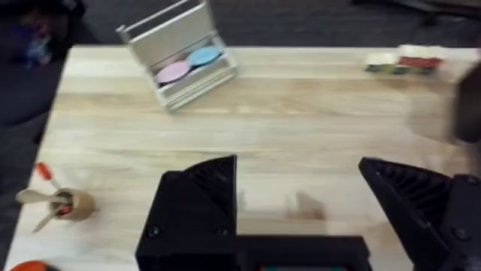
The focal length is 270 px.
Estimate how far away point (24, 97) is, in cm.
116.5
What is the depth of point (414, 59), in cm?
59.6
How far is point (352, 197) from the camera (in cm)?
54.9
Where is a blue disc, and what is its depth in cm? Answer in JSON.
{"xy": [203, 56], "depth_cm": 62.3}
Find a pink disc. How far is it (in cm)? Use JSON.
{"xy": [173, 72], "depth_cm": 61.2}
